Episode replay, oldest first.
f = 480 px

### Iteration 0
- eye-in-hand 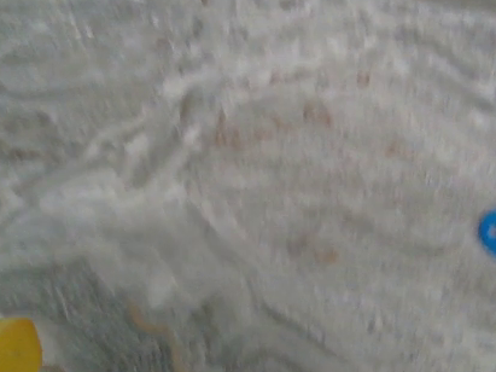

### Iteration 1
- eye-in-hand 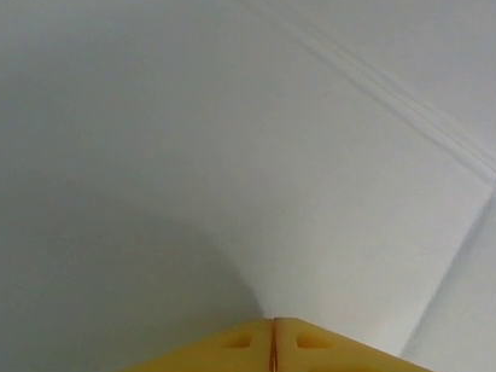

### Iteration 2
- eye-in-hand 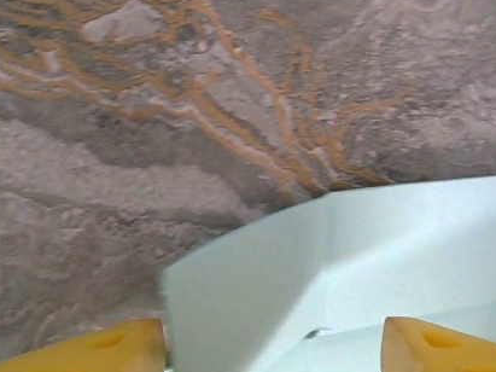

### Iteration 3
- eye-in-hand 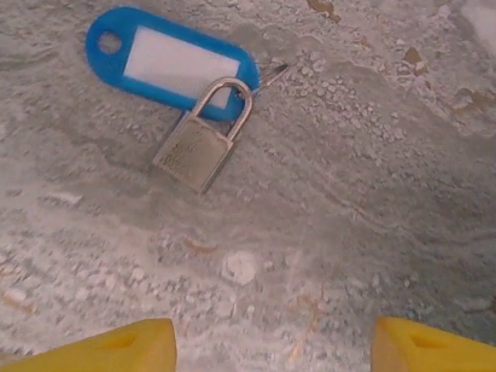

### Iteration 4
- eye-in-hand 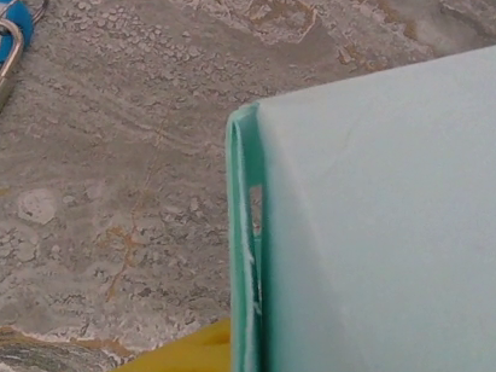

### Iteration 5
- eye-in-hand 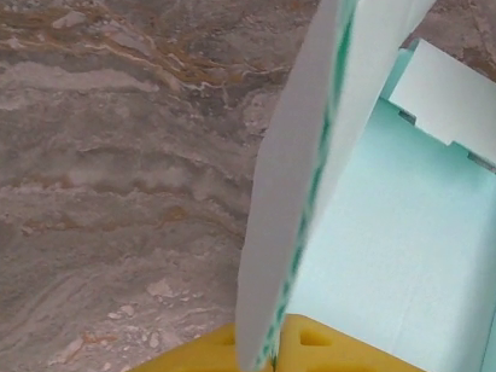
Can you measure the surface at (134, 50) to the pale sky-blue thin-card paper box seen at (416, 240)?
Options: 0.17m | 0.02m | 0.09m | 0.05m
0.17m
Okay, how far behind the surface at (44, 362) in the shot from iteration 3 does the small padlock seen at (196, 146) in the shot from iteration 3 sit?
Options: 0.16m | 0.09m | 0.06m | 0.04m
0.06m
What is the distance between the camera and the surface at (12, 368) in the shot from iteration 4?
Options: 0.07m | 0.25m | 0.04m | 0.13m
0.13m
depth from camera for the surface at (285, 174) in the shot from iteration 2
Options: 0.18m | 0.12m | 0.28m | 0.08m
0.12m
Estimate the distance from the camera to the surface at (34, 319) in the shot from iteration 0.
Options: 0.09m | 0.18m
0.18m
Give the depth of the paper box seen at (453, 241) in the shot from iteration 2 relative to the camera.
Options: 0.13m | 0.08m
0.13m
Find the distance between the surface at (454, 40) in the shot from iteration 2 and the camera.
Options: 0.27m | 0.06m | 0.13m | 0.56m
0.13m
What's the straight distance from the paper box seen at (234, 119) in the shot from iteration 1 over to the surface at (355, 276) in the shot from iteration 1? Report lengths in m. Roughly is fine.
0.04m.
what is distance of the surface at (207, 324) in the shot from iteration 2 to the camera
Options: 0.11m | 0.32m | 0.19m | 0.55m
0.11m
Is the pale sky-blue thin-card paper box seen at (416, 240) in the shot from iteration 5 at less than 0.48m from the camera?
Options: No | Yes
Yes
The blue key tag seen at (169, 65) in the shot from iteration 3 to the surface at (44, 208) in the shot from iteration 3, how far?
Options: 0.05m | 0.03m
0.05m
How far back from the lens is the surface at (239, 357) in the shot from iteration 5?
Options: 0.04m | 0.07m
0.07m
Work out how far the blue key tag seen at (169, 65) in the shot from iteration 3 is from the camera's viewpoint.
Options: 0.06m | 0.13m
0.13m
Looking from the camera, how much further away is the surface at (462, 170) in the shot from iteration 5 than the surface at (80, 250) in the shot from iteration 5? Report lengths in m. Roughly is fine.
0.03m.
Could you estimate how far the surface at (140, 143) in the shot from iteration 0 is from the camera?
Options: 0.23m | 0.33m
0.23m
